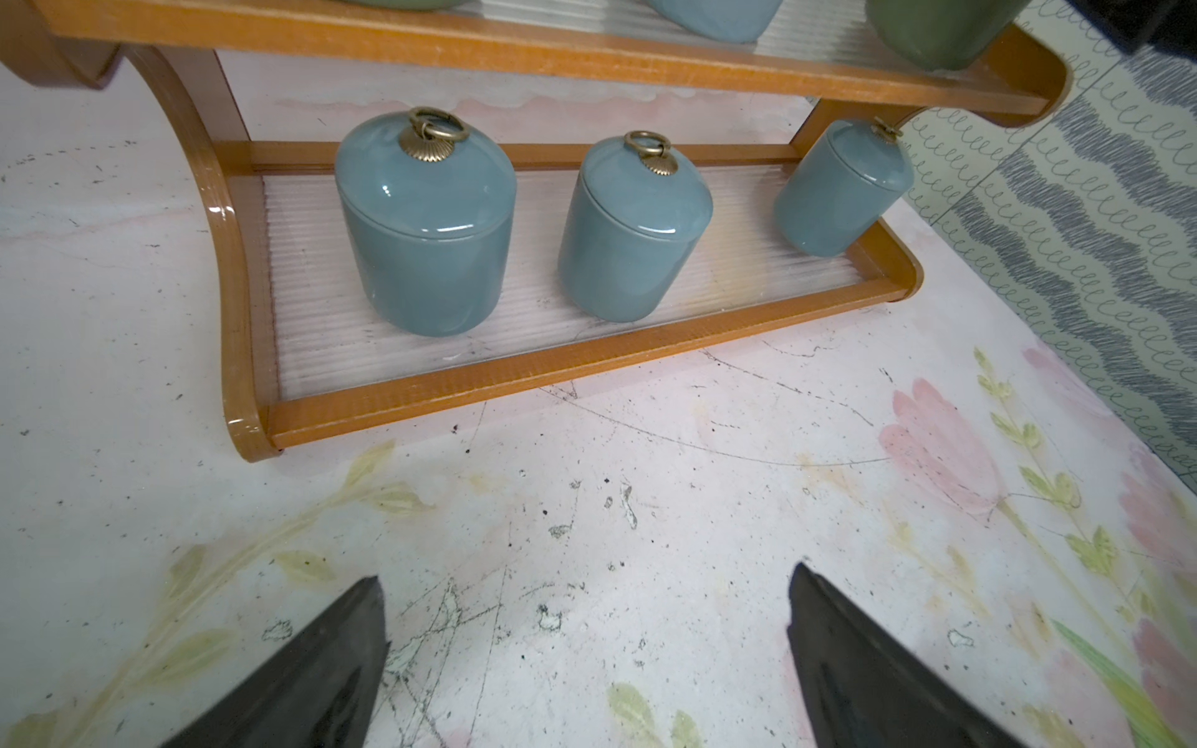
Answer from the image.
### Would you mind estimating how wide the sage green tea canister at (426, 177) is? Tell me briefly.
Close to 7.3 cm.

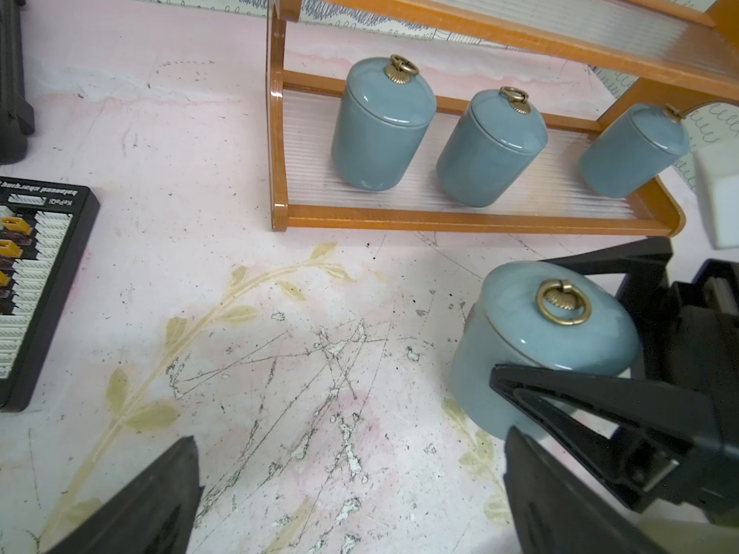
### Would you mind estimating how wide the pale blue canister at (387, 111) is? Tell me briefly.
Close to 7.0 cm.

